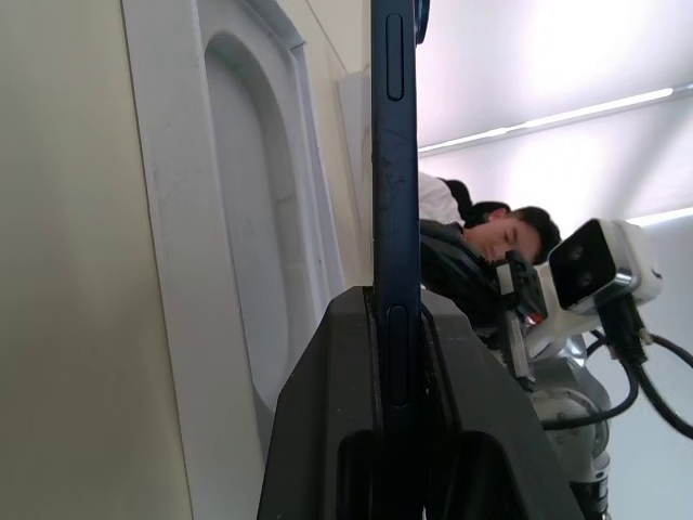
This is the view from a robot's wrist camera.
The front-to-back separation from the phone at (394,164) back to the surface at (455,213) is 1090 millimeters.
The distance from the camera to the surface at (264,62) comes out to 195 millimeters.
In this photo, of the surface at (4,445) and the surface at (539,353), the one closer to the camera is the surface at (4,445).
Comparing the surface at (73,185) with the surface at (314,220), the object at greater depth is the surface at (314,220).
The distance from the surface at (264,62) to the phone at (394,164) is 145 millimeters.
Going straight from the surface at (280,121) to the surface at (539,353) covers 220 millimeters.
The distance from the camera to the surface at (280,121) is 207 millimeters.
